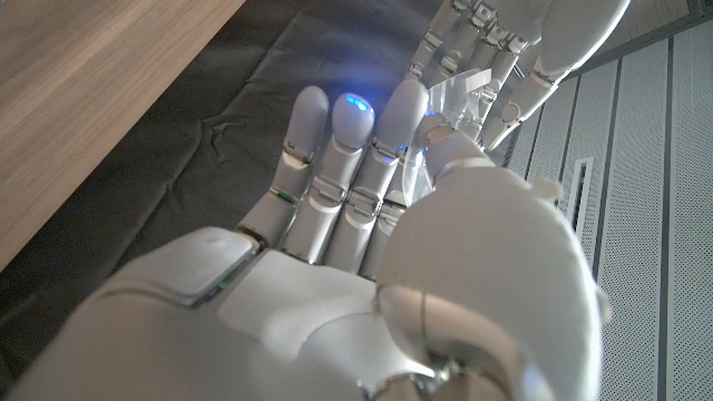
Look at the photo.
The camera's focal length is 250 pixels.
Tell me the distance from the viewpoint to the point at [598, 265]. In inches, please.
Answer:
The camera is 43.8 in from the point at [598, 265].
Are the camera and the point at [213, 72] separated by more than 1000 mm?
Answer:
Nope
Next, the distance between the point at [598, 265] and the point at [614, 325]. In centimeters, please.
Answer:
24.8 cm or so.
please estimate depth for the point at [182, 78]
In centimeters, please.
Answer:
The camera is 44.9 cm from the point at [182, 78].
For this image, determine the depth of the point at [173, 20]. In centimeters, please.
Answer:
Somewhere near 31.7 cm.
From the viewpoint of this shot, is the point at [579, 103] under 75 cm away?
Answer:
Nope
